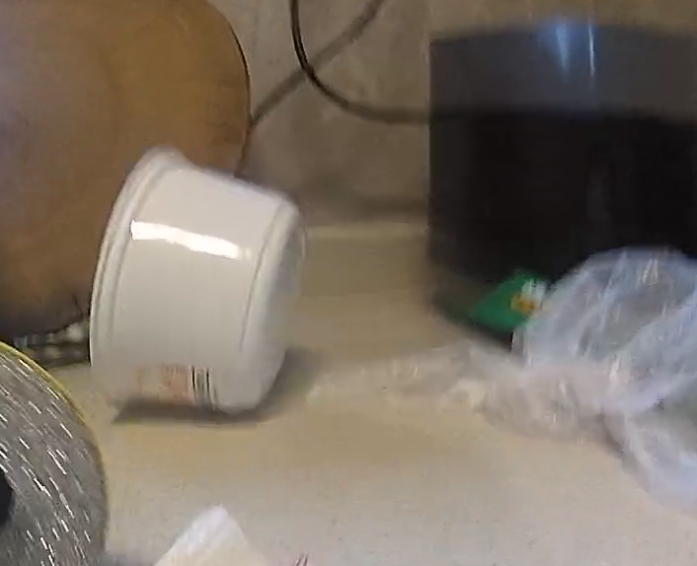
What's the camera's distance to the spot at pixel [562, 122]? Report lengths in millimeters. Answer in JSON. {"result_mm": 442}
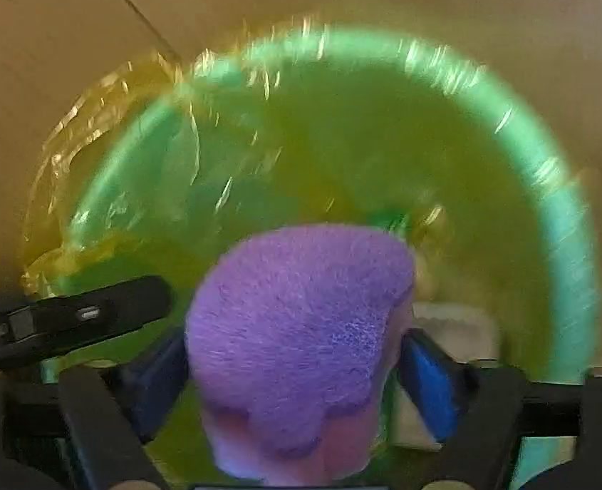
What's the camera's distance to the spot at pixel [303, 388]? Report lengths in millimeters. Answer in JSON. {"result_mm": 114}
